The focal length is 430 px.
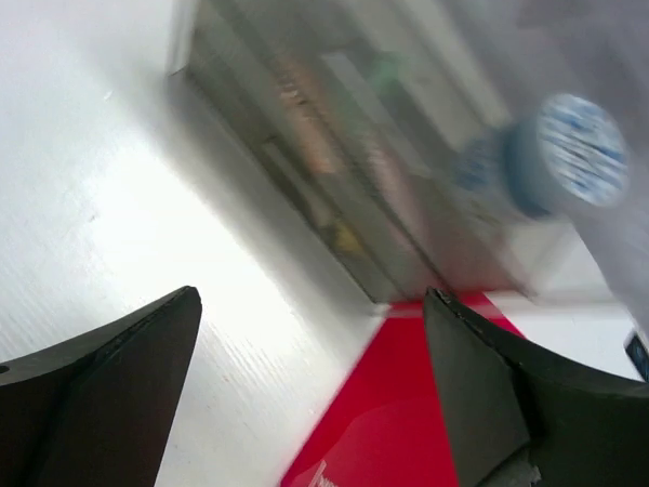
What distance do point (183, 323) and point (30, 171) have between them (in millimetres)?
207

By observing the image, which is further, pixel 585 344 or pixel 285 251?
pixel 585 344

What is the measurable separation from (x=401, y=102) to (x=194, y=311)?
13.4 cm

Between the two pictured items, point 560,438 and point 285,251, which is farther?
point 285,251

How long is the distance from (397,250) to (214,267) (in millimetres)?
131

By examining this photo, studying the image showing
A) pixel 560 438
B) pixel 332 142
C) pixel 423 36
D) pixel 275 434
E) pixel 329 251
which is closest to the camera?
pixel 560 438

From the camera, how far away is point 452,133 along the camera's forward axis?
204 millimetres

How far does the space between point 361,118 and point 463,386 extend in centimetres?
14.9

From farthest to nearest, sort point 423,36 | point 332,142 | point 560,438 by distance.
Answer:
point 332,142 → point 423,36 → point 560,438

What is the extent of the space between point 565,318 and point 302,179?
337 millimetres

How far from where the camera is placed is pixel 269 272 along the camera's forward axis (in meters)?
0.322

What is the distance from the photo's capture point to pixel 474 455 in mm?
99

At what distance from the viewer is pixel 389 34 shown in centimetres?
18.6

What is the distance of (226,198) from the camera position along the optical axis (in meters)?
0.318

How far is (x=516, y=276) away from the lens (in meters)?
0.221

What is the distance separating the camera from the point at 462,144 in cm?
20.5

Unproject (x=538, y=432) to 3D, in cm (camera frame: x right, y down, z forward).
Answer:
(3.6, 3.2, 7.0)

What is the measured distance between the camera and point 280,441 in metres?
0.305

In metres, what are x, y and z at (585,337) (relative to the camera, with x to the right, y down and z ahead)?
(0.289, 0.104, 0.460)

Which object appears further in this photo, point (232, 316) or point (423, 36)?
point (232, 316)

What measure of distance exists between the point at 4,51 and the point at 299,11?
0.207m

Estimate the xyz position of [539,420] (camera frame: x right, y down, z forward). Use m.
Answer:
(0.036, 0.030, 0.070)

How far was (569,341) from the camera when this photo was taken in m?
0.447
